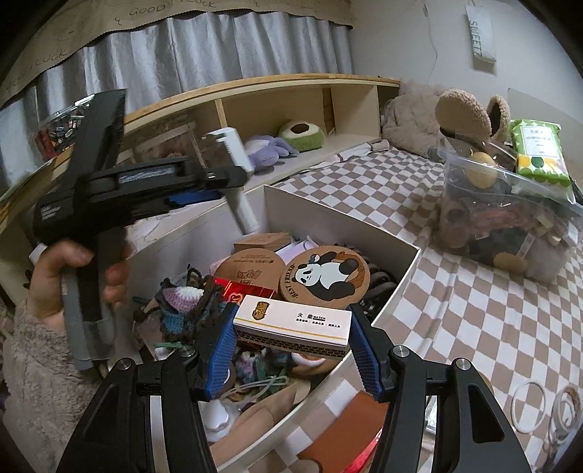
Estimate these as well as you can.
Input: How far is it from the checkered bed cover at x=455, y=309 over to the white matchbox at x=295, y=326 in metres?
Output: 0.307
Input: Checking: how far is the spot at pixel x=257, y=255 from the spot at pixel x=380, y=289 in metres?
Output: 0.160
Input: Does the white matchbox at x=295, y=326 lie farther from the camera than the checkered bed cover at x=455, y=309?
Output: No
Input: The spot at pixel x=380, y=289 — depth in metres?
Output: 0.229
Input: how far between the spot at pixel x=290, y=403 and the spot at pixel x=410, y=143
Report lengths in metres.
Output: 0.917
